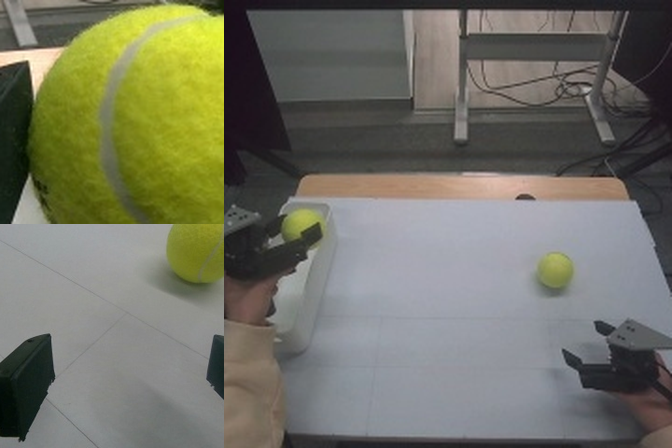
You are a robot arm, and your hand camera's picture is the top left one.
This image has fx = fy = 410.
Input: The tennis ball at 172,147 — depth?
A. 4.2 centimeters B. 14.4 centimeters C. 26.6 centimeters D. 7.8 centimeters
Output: D
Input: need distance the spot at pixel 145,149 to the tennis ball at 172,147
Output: 0.5 centimeters
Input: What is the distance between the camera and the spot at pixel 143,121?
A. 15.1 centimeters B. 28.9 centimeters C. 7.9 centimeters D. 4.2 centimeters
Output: C
